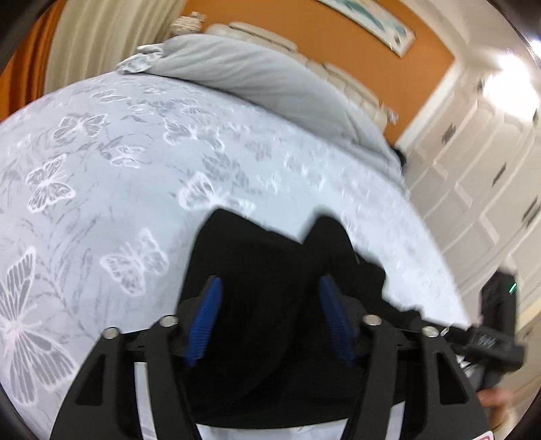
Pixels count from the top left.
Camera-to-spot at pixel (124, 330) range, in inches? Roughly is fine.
Around 5 in.

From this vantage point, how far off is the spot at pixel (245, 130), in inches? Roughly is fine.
Looks like 21 in.

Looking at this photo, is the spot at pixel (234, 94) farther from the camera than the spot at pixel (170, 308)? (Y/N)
Y

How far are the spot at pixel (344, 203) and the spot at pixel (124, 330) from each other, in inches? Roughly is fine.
Roughly 21 in in a straight line.

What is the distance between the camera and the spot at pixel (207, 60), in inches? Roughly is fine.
I'd say 24 in.

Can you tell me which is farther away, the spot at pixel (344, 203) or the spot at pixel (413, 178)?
Probably the spot at pixel (413, 178).

